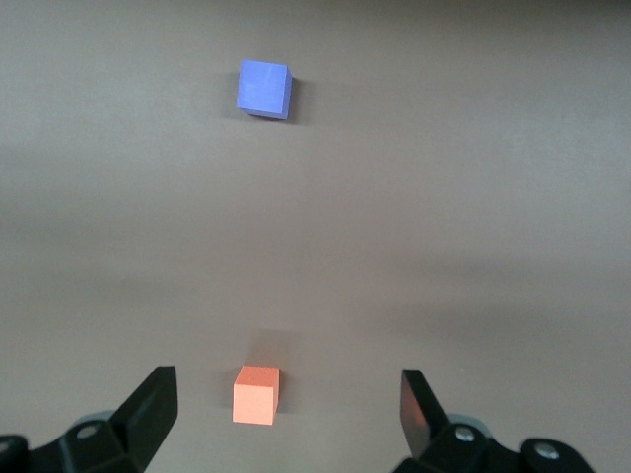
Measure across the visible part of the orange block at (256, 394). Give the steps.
True span ~ 8.6 cm
Edge pixels: (256, 366), (256, 424)
Apparent span = 424 - 366 = 58 px
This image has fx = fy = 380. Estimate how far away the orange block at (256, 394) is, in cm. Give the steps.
Distance = focal length * true span / apparent span = 380 * 8.6 / 58 = 56.3 cm
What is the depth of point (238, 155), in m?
0.563
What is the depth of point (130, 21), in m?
0.534
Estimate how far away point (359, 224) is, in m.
0.576
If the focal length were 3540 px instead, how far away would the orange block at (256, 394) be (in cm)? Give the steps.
Distance = focal length * true span / apparent span = 3540 * 8.6 / 58 = 524.9 cm
